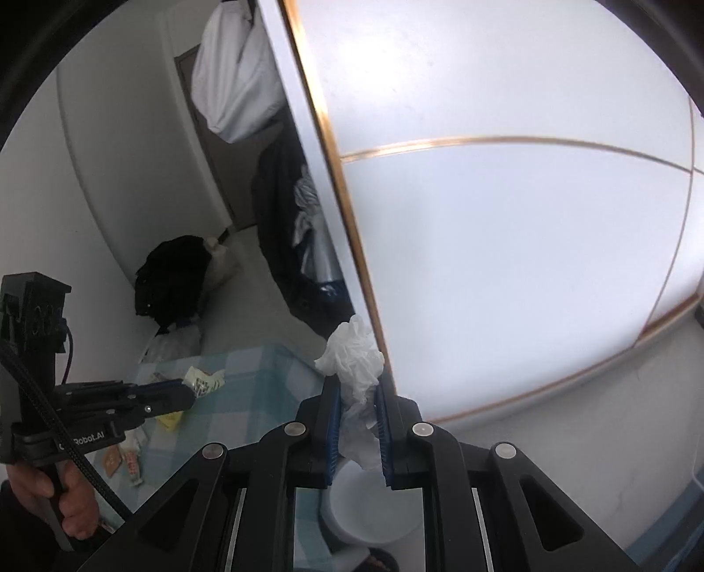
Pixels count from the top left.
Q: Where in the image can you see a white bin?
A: (370, 511)
